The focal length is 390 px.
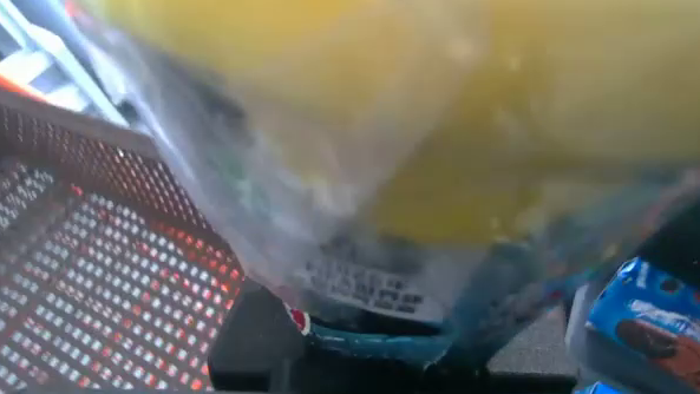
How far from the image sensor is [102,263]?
0.308 metres

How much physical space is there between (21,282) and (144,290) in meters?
0.112

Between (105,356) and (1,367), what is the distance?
79 millimetres

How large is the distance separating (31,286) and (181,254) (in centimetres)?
12.6

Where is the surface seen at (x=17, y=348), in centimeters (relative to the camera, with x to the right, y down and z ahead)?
(-24.6, 11.2, 27.6)

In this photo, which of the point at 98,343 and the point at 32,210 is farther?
the point at 32,210

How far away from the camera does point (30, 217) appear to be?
0.340 meters

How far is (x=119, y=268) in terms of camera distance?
304mm

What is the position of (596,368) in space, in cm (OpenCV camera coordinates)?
(26.0, 18.1, 41.3)

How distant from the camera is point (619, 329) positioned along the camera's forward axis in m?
0.419

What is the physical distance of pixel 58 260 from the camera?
31.4cm

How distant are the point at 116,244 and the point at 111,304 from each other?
0.172ft

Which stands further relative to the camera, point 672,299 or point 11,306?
point 672,299

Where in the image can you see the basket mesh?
(67,274)

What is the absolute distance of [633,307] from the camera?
0.428 meters

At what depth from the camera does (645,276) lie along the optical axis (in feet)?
1.463

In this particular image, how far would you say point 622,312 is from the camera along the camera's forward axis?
428 mm

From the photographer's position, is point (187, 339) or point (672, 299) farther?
point (672, 299)
